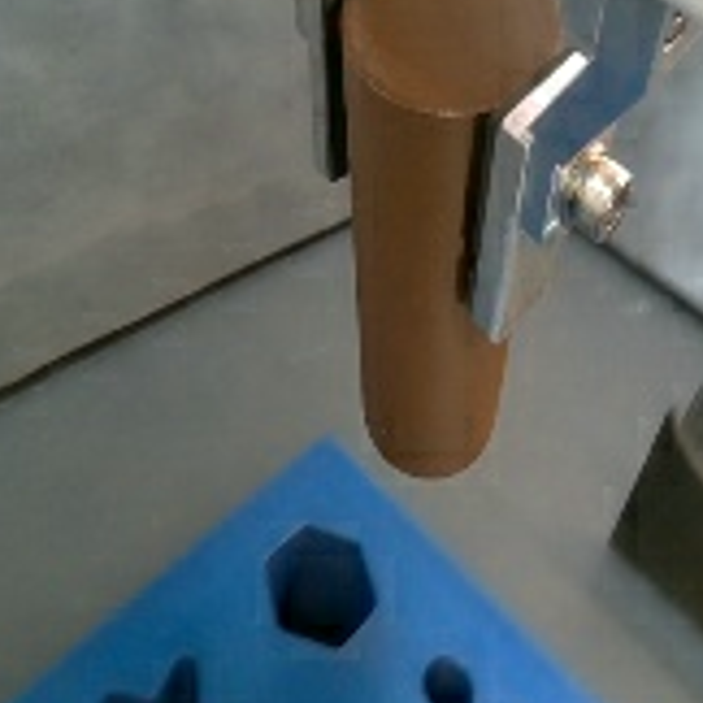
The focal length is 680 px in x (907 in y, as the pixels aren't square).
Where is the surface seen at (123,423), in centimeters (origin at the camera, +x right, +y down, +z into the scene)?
(-11.8, 2.8, 35.9)

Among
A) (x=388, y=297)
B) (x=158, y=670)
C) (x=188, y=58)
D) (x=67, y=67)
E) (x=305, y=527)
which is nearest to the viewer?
(x=388, y=297)

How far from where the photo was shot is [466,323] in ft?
0.478

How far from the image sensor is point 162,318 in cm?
41.4

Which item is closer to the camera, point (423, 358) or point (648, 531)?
point (423, 358)

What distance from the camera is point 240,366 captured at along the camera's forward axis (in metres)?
0.401

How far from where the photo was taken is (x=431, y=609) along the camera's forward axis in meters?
0.259

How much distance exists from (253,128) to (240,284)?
80 mm

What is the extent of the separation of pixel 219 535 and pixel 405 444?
4.48 inches

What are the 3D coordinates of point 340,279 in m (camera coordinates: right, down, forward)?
(-0.007, -0.037, 0.471)

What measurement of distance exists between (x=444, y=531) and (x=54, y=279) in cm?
23.1

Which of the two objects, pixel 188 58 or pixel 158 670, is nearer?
pixel 158 670

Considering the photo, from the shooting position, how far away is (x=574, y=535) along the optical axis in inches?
14.35

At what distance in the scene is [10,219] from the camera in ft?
1.175

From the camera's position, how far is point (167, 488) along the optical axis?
0.338 metres

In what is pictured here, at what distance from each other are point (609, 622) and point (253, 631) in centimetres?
19.0

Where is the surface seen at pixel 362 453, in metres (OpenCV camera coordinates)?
(0.006, 0.042, 0.375)

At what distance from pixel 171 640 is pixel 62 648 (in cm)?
7.4

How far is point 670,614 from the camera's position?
34.3cm

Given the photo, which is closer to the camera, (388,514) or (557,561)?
(388,514)

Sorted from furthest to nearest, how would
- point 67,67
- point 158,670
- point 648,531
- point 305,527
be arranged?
point 67,67 → point 648,531 → point 305,527 → point 158,670

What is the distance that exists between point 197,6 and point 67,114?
10.6 centimetres

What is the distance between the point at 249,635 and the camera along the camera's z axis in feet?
0.788
